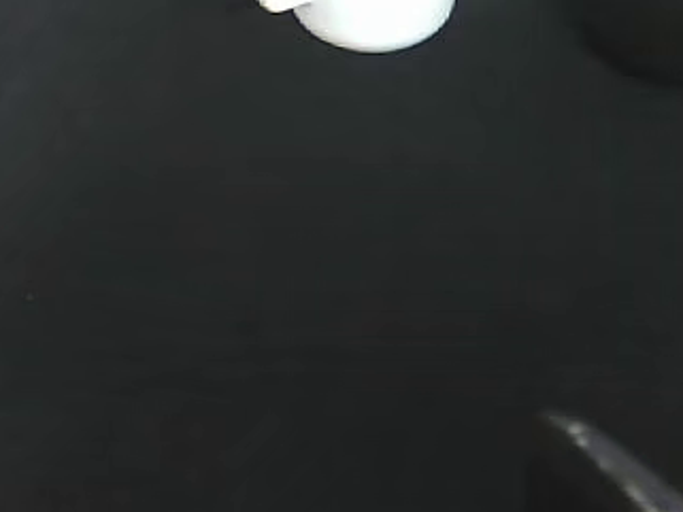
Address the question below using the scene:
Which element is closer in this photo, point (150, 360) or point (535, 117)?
point (150, 360)

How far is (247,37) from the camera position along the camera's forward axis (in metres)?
0.54

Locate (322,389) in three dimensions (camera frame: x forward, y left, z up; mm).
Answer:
(395, 7, -50)

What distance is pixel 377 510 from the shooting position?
0.36 m

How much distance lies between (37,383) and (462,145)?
0.739 ft

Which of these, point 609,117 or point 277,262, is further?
point 609,117

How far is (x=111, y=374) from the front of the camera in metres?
0.39

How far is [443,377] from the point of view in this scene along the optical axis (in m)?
0.40

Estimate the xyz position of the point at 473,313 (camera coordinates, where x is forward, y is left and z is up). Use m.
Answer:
(0.427, -0.052, -0.023)

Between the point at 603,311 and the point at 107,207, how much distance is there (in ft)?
0.69

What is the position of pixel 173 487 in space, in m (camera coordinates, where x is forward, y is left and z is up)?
(0.361, 0.058, -0.080)

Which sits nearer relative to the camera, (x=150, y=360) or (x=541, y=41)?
(x=150, y=360)

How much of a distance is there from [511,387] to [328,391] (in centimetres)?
6.9

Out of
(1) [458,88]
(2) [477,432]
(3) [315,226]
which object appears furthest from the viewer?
(1) [458,88]

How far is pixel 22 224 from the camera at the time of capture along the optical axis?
17.27 inches

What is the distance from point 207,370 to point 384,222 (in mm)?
109

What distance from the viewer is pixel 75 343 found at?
0.40 metres

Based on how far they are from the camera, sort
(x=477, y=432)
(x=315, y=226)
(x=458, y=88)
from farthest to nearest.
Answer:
(x=458, y=88), (x=315, y=226), (x=477, y=432)

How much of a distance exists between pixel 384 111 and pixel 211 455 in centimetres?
20.6

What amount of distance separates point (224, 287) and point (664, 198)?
200mm

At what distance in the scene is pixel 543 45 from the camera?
1.804 ft

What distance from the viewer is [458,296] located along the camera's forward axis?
0.43 m

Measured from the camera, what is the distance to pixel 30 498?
1.159ft
